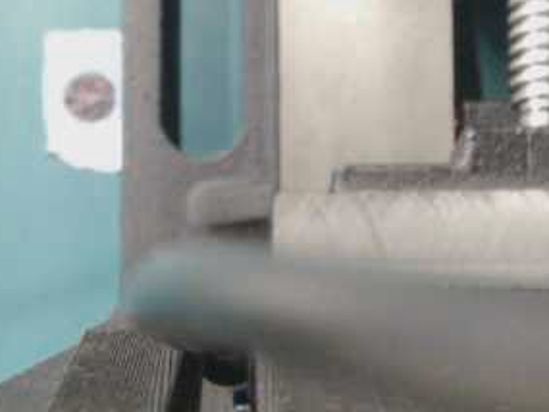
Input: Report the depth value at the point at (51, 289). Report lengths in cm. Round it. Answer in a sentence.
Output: From the viewpoint of this photo, the point at (51, 289) is 26 cm away.
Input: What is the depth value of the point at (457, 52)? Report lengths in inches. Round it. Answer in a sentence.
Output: The point at (457, 52) sits 10 in from the camera.
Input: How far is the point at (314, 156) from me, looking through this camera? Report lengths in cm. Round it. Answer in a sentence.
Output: The point at (314, 156) sits 23 cm from the camera.
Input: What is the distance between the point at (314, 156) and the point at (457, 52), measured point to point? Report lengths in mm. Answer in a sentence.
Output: Between the point at (314, 156) and the point at (457, 52), the distance is 37 mm.
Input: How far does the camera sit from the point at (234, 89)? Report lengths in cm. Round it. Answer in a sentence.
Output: The camera is separated from the point at (234, 89) by 27 cm.
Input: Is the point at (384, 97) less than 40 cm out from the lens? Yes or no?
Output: yes
